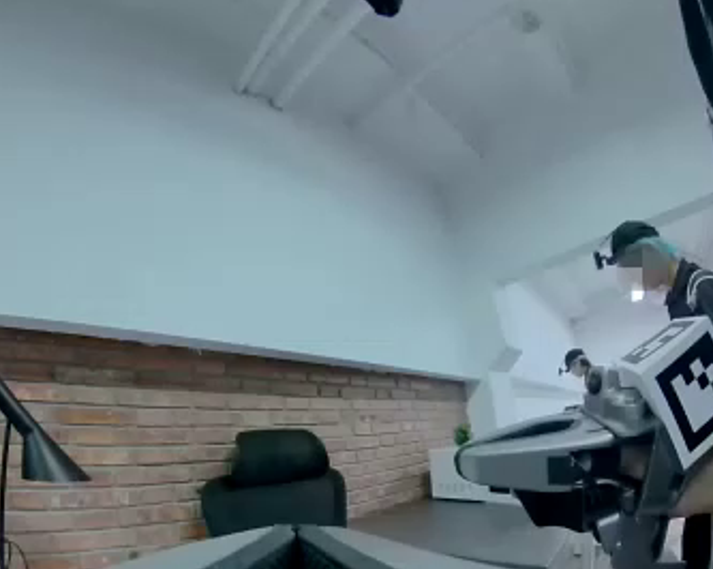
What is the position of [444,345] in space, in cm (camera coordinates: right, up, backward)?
(51.1, -33.5, -185.9)

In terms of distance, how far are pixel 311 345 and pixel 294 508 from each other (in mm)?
570

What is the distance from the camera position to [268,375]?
44.00 inches

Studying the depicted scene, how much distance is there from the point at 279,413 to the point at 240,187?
0.89 m

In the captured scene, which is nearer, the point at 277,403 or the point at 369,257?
the point at 277,403

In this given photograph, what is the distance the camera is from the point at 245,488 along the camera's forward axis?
31.07 inches

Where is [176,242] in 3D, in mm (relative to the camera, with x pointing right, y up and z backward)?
(-549, 154, -934)

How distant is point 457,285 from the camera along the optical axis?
2.29 metres

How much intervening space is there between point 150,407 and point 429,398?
1484mm

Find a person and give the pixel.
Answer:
(666, 285)

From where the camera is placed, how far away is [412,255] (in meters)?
1.97

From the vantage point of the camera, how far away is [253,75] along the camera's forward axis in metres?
1.53

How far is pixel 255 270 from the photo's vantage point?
3.640ft

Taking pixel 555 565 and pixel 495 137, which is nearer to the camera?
pixel 555 565

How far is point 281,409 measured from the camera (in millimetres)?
1097

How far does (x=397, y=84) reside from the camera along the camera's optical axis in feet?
6.52

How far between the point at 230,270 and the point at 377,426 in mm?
963

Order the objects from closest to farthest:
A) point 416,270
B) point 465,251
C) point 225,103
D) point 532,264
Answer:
point 225,103, point 416,270, point 532,264, point 465,251
